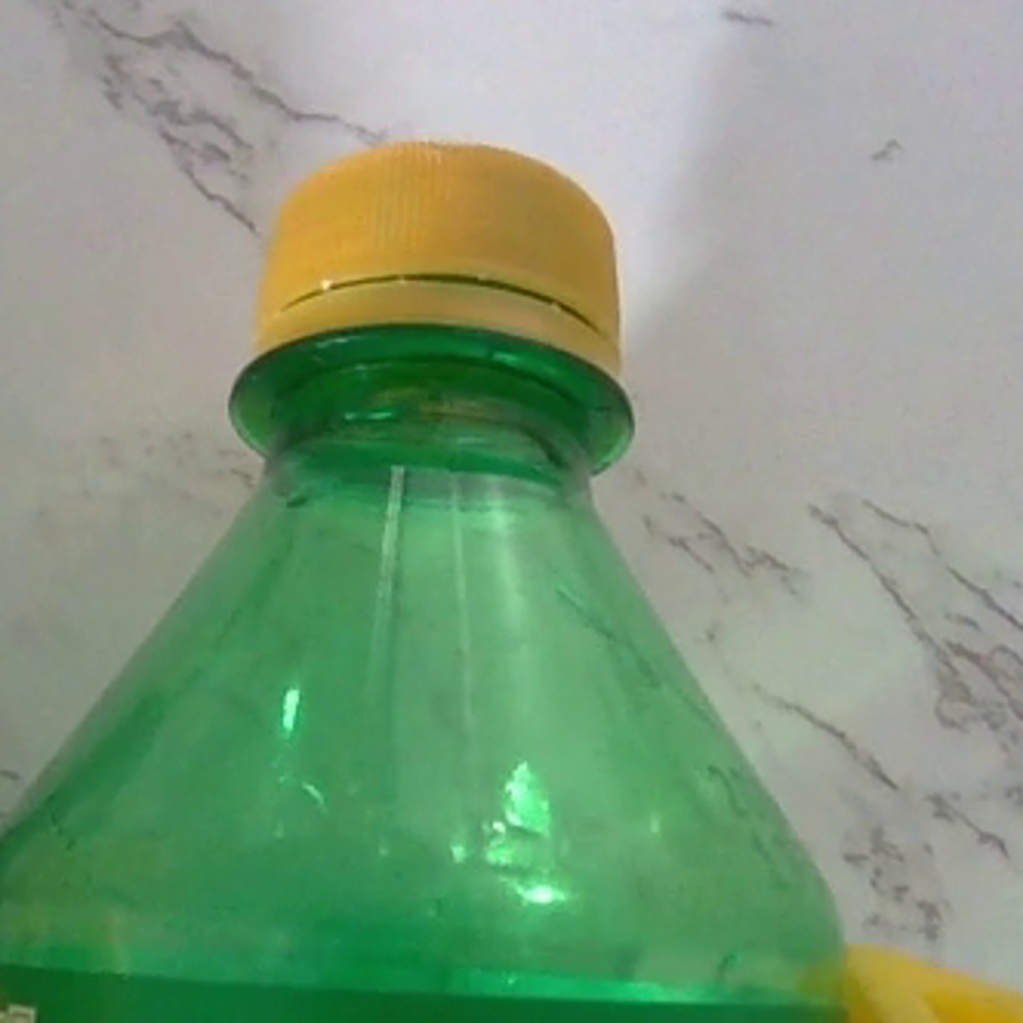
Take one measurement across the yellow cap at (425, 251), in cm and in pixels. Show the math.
True size ~ 2.9 cm
Opposite edges: (272, 241), (613, 265)
Apparent size = sqrt((613 - 272)**2 + (265 - 241)**2) = 342 px
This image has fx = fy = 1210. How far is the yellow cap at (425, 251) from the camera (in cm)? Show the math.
Distance = focal length * true size / apparent size = 1210 * 2.9 / 342 = 10.3 cm
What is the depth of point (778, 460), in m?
0.140
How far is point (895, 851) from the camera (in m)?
0.133
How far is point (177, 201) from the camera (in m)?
0.132
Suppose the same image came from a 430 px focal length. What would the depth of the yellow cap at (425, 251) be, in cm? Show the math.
Distance = focal length * true size / apparent size = 430 * 2.9 / 342 = 3.6 cm
